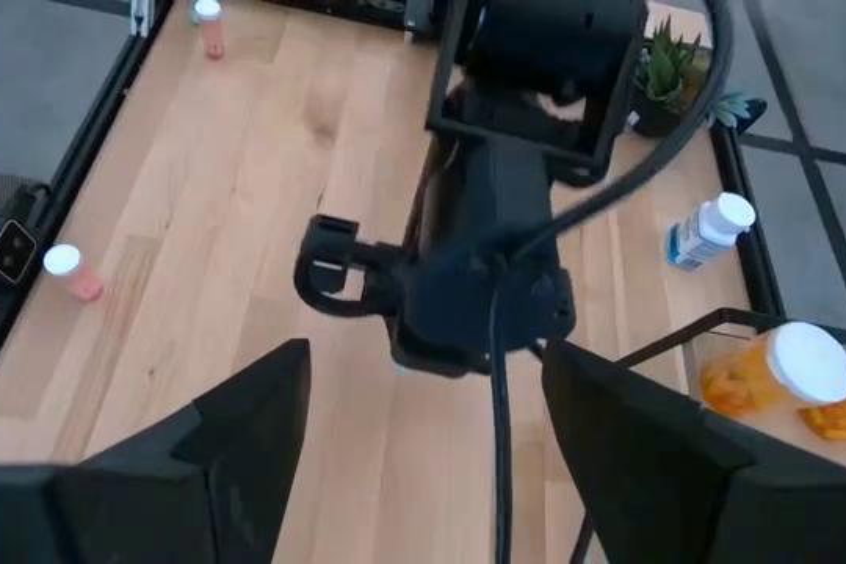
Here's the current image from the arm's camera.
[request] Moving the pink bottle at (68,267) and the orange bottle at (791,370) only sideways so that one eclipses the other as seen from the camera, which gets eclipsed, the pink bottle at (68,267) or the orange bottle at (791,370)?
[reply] the pink bottle
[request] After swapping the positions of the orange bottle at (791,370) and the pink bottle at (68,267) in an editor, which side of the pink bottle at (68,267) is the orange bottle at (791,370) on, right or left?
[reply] left
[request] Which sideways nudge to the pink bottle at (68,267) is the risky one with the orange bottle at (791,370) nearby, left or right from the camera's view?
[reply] right
